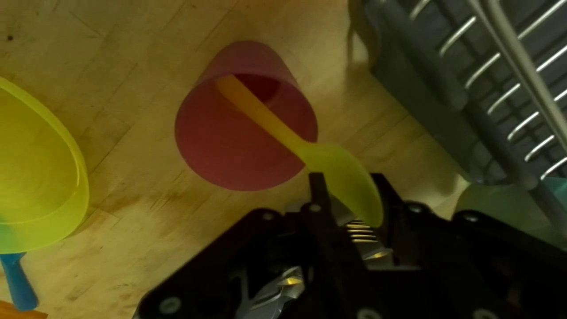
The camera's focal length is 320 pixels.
Operator: Compute the depth of the translucent pink cup at (239, 146) in camera coordinates.
1: 19.6 cm
2: 10.1 cm
Robot: 1
Operator: Give me the range from the camera to the yellow spoon at (341, 166).
1: 16.0 cm
2: 33.3 cm
Robot: 1
Operator: Out of the spot at pixel (199, 68) and the spot at pixel (180, 219), which one is the farther away?
1: the spot at pixel (180, 219)
2: the spot at pixel (199, 68)
Robot: 1
Operator: Judge whether the spot at pixel (72, 151) lies more than 50 cm away from the camera.
1: No
2: Yes
Robot: 1
Operator: What is the distance between the translucent pink cup at (239, 146) and the yellow spoon at (341, 166), measured point to point?
1: 4.1 cm
2: 6.7 cm
Robot: 2
Operator: Quick one: depth of the spot at pixel (122, 183)?
1: 29.2 cm
2: 16.3 cm
Robot: 1
Operator: please estimate depth for the spot at pixel (206, 34)
1: 46.4 cm
2: 22.1 cm
Robot: 2
Operator: Along the viewing direction, how far away is the spot at pixel (30, 37)?
1: 21.2 cm
2: 15.0 cm
3: 10.6 cm
Robot: 1
